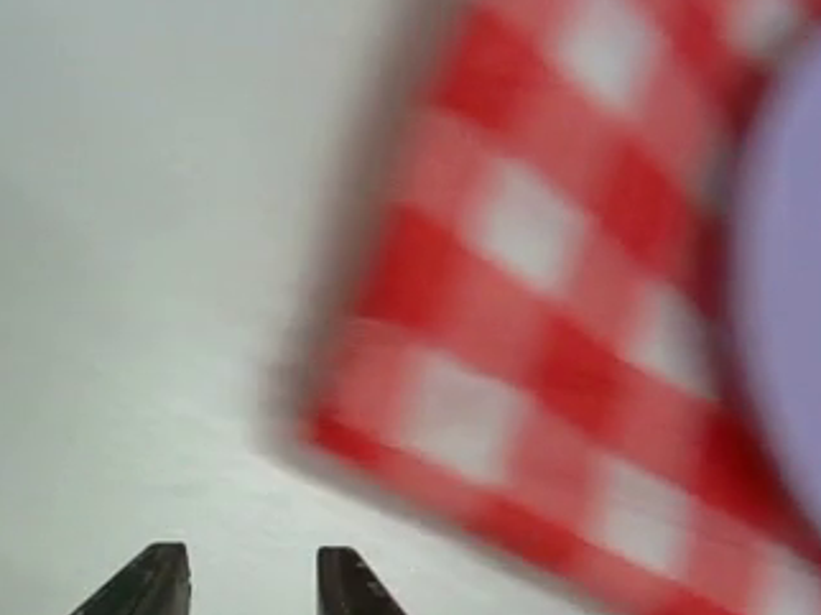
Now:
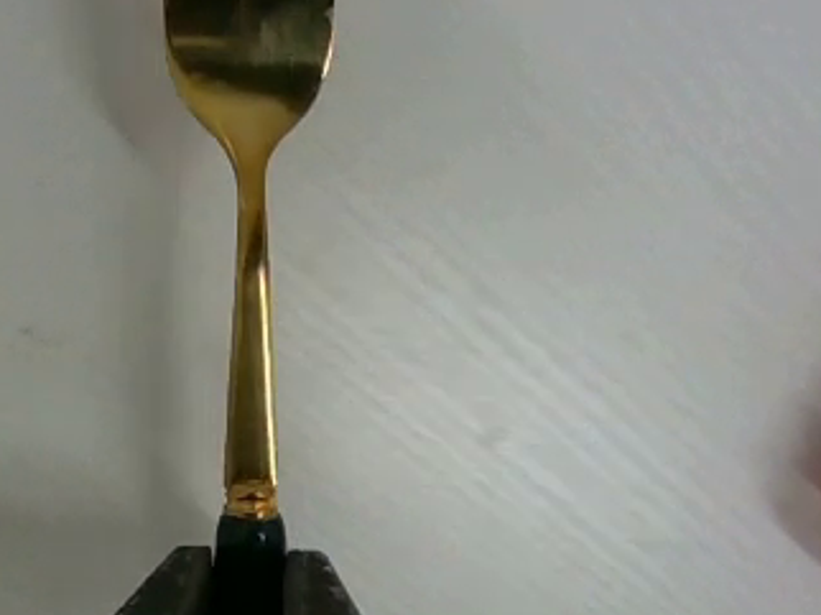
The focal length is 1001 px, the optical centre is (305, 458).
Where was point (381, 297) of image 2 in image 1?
out of view
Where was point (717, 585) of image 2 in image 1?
[231, 520]
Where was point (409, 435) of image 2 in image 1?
out of view
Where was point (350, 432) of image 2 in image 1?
out of view
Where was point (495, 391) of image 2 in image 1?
out of view
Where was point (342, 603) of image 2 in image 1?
on the gripper
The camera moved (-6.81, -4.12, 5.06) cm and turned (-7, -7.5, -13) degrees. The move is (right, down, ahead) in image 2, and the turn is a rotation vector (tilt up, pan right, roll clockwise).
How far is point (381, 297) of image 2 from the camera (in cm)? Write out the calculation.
In image 1: out of view, so can't triangulate
Depth by eye ≈ 17.3 cm
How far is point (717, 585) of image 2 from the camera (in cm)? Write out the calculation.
In image 1: (231, 520)
Lens distortion: small
Without the rotation = (231, 520) rotated by (7, 7.5, 13) degrees = (363, 395)
Shift in x = 363 − 717 = -354 px
Pixels from centre = 363 − 305 = 58 px
Depth = (focal length × move right − pixels from centre × move ahead) / shift = (1001 × (-6.81) − 58 × 5.06) / (-354) = (-6816.81 − 293.48) / (-354) = -7110.29 / (-354) = 20.1 cm
